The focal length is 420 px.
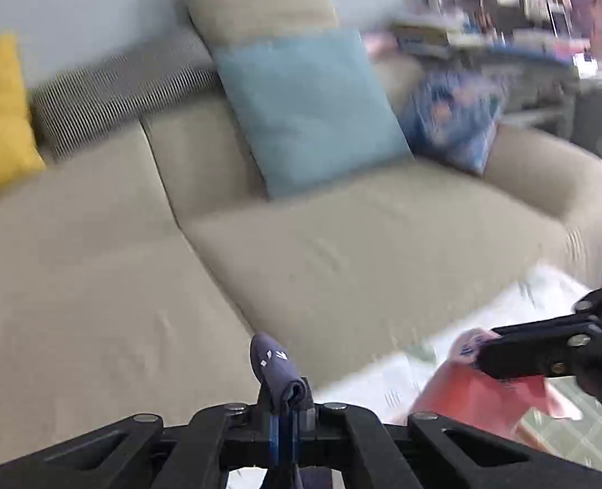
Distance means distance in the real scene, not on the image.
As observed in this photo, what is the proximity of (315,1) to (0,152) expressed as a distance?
970 millimetres

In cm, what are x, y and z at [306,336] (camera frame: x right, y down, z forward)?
(0.9, 13.7, 60.6)

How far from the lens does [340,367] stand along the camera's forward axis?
0.553m

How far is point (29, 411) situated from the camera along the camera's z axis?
0.516 meters

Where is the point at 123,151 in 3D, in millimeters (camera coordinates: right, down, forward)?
(-435, -240, 944)

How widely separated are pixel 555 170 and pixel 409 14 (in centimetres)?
81.8

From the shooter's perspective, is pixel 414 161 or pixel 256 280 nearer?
pixel 256 280

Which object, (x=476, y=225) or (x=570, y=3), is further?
(x=570, y=3)

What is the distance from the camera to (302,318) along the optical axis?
0.638 metres

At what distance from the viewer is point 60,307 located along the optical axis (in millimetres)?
741

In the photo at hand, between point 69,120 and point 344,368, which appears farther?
point 69,120

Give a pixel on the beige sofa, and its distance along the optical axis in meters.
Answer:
[343,247], 0.777 meters

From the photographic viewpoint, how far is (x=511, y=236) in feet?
2.528

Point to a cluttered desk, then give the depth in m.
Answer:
[537, 41], 0.967 m

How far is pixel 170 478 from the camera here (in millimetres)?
61

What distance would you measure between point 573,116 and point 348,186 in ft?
5.691

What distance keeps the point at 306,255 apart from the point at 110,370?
0.403m

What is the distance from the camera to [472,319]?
597 mm

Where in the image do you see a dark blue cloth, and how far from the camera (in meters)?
(274, 363), 0.118 meters

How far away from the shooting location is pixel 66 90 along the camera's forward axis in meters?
0.896

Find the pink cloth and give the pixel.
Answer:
(487, 402)
